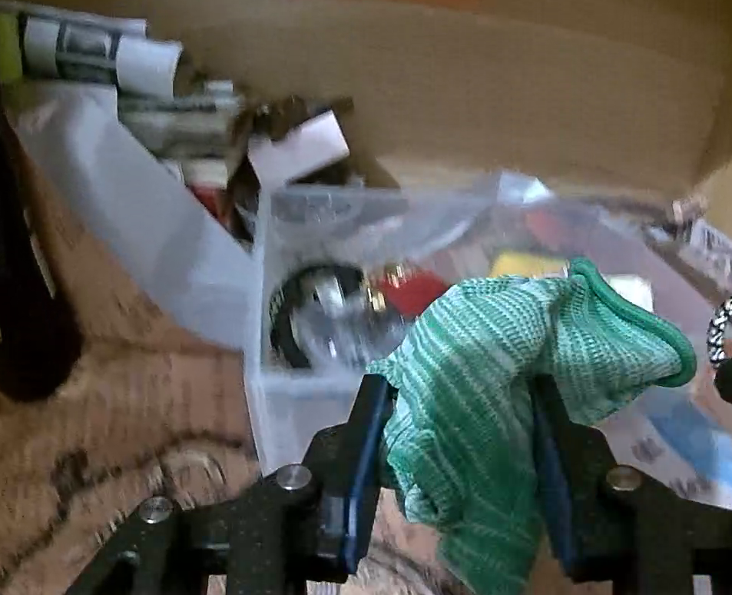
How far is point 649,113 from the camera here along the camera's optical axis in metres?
0.41

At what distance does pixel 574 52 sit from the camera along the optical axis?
37.3cm

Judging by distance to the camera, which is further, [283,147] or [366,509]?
[283,147]

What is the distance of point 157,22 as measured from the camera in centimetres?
32.2

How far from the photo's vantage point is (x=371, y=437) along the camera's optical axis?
95 mm

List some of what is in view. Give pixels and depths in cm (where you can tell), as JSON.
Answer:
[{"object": "clear plastic bin", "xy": [307, 389]}, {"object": "green knitted sock", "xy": [499, 381], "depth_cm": 10.0}]

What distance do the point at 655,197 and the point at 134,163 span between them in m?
0.54

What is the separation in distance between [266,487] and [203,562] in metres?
0.02

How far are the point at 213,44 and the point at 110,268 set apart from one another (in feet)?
0.73

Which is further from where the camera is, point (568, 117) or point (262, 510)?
point (568, 117)

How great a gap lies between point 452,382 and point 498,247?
0.30 metres

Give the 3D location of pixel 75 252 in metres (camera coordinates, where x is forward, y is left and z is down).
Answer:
(0.234, 0.169, -0.022)

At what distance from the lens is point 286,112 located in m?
0.33

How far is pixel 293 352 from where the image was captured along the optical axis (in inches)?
9.14

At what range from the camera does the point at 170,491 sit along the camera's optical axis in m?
0.20

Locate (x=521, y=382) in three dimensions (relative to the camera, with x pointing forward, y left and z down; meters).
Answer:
(0.106, -0.036, 0.020)

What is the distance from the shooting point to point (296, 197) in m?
0.29
